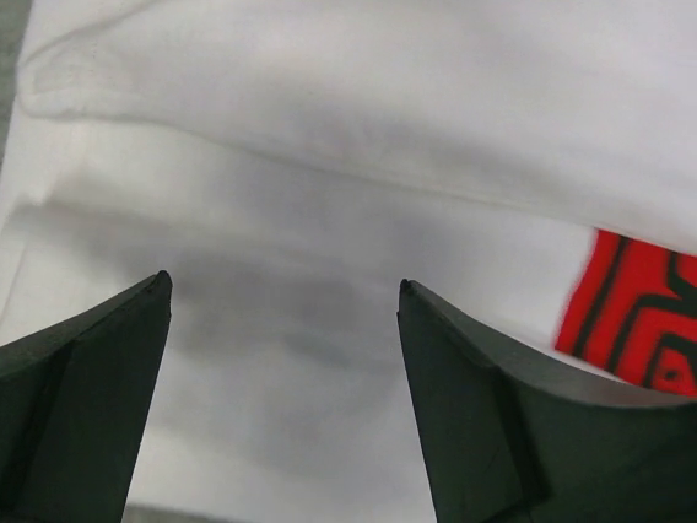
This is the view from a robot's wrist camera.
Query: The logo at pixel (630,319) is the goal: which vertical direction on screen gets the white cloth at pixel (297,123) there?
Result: down
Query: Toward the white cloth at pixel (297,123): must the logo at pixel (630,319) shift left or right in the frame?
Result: left
